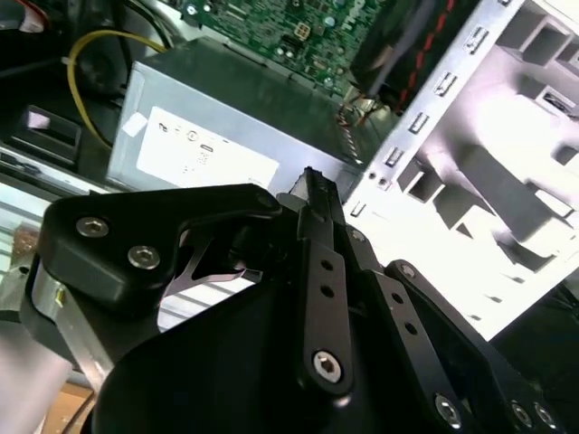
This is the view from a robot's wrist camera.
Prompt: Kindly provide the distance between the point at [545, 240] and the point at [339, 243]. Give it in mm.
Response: 207 mm.

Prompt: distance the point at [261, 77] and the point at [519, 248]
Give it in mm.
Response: 356 mm.

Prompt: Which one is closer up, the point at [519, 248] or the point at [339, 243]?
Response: The point at [339, 243].

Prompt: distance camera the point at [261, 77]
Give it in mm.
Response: 290 mm.

